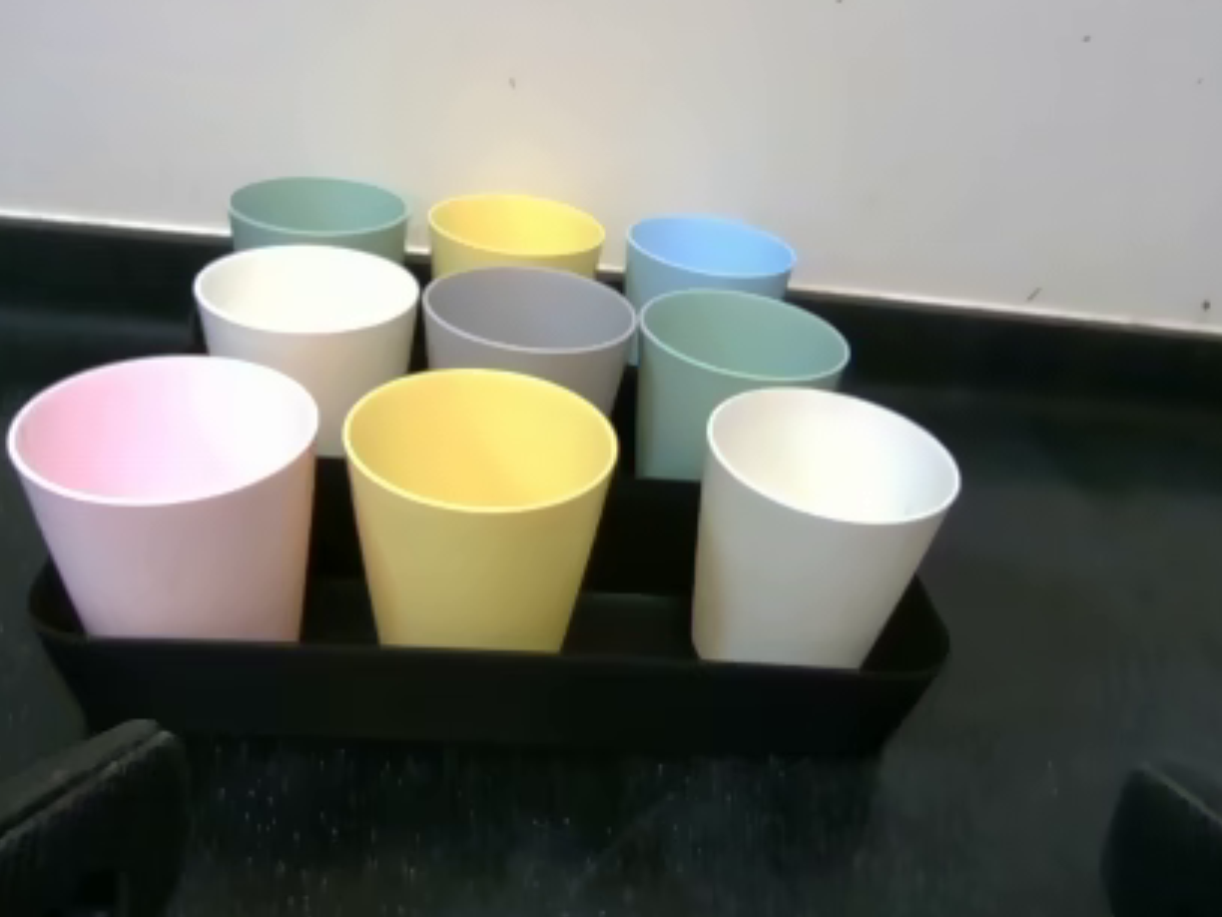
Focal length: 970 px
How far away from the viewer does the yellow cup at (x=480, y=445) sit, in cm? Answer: 31.8 centimetres
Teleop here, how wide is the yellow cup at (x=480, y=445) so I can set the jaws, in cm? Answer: 6.7 centimetres
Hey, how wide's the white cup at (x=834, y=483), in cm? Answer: 6.6 centimetres
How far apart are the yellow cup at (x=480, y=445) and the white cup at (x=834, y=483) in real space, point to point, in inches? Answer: 4.7 inches
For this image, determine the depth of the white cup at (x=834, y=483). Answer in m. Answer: 0.330 metres
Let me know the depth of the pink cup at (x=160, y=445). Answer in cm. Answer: 28.9 centimetres
